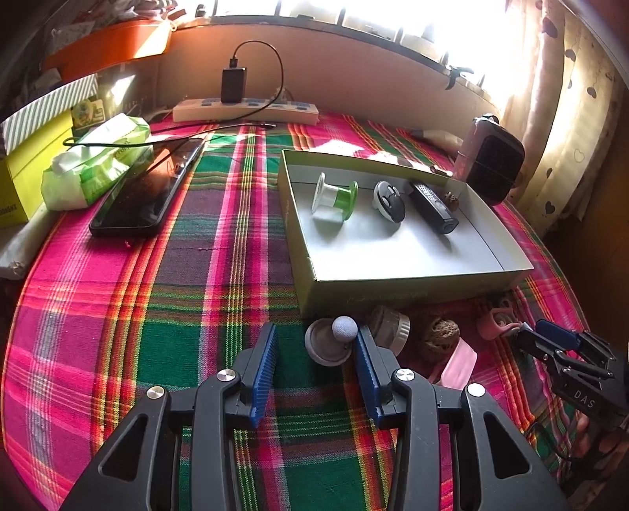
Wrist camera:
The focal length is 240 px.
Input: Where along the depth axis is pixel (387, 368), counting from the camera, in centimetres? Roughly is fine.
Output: 8 cm
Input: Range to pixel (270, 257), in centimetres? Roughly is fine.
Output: 16 cm
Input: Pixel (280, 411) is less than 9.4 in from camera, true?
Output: Yes
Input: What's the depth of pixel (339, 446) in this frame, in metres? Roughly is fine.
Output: 0.10 m
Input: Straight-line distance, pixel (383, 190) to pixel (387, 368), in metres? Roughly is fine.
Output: 0.17 m
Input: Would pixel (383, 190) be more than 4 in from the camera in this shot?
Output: Yes
